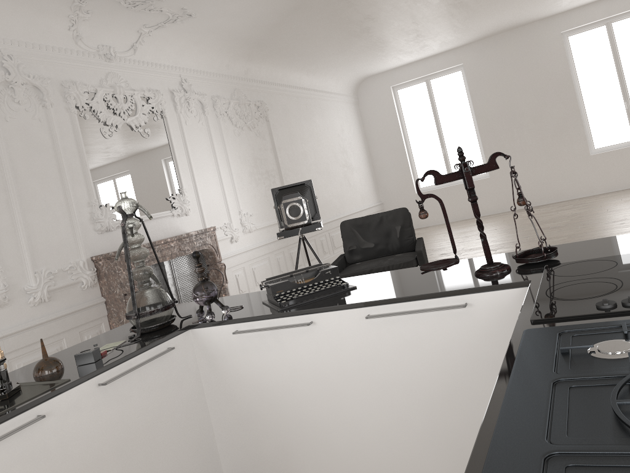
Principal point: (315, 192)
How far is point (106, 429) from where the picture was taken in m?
1.95

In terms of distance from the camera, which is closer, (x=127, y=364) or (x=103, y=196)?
(x=127, y=364)

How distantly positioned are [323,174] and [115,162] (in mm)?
5258

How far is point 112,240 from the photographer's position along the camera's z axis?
5.85 metres

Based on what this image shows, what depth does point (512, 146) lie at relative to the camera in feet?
39.1

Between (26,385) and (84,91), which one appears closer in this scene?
(26,385)

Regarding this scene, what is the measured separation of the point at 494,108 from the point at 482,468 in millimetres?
12047

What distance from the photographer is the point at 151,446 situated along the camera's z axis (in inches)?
82.8

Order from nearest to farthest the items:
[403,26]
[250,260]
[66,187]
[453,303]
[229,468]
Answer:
[453,303] < [229,468] < [66,187] < [250,260] < [403,26]

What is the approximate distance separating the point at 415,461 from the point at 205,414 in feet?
3.07

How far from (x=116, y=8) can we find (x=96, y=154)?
1617mm

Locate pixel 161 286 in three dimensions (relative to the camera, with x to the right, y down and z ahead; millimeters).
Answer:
(-1831, 1117, 6487)

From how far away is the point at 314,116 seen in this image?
36.1 ft

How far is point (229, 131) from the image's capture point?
823 centimetres

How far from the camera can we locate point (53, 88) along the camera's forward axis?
560cm

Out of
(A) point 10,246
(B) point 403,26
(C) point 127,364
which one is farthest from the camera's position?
(B) point 403,26

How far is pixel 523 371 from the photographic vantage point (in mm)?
1051

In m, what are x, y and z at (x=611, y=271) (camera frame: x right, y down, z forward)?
(0.88, 0.23, 1.61)

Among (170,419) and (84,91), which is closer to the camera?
(170,419)

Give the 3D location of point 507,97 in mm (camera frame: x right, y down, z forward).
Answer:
(4193, -2077, 11860)

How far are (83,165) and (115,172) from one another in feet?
1.43

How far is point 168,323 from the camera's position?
2.48m

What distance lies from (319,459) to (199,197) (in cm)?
538
